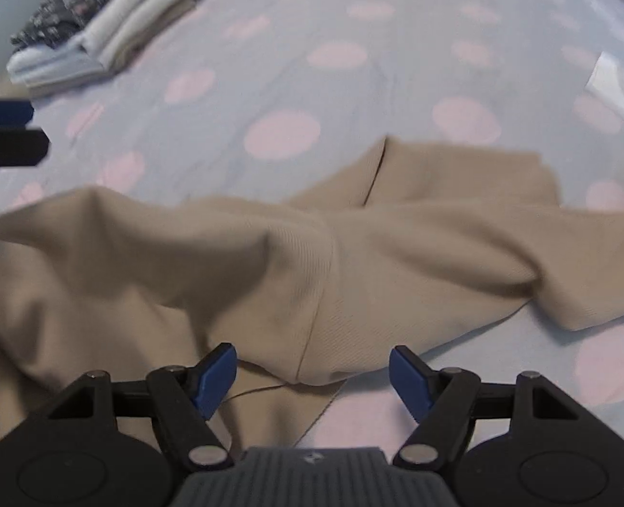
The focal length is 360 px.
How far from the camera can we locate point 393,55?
38.0 cm

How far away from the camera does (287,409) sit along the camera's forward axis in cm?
20.7

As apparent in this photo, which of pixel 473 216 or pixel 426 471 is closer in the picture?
pixel 426 471

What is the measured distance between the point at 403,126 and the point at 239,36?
1.014ft

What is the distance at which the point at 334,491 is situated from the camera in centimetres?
4.6

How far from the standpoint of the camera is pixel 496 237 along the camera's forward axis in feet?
0.633

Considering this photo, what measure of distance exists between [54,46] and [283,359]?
0.595 metres

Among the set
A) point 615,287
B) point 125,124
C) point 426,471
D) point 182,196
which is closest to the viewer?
point 426,471

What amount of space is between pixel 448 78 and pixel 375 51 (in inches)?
3.95

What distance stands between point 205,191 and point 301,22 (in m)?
0.329

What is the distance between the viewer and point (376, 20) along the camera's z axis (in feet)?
1.415

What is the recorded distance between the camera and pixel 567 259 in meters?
0.186

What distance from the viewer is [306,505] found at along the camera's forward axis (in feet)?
0.141

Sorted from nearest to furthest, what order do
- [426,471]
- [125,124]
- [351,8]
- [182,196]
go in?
[426,471]
[182,196]
[125,124]
[351,8]

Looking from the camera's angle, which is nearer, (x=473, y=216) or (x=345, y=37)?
(x=473, y=216)

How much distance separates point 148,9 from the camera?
0.467m

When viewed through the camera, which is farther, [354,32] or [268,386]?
[354,32]

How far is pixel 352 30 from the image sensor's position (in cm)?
42.0

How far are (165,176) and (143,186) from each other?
0.026 m

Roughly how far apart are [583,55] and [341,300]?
54.6 centimetres

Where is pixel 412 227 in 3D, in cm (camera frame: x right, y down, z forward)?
(5.7, -1.5, 19.8)

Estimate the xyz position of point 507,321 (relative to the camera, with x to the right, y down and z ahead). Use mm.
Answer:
(133, 45, 216)

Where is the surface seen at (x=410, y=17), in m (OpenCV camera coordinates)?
(0.142, -0.347, 0.430)
